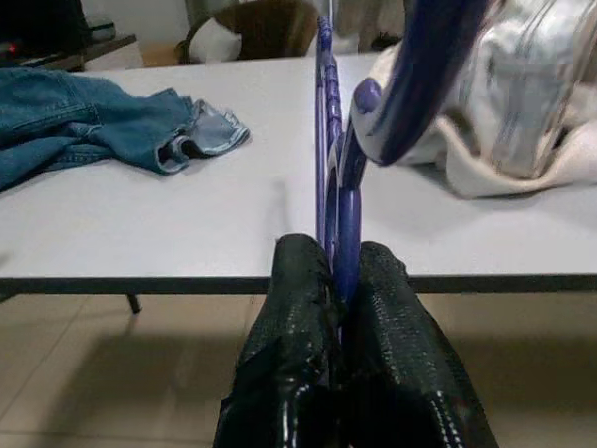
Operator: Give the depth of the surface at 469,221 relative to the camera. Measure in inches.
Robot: approximately 11.6 inches
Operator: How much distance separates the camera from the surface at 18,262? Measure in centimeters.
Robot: approximately 29.7 centimeters
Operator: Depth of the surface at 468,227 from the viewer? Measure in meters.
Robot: approximately 0.288 meters
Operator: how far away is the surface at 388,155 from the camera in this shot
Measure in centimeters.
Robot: approximately 6.2 centimeters
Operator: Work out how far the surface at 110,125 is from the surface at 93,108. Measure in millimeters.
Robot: approximately 33 millimeters
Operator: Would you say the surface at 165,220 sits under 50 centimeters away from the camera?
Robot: yes
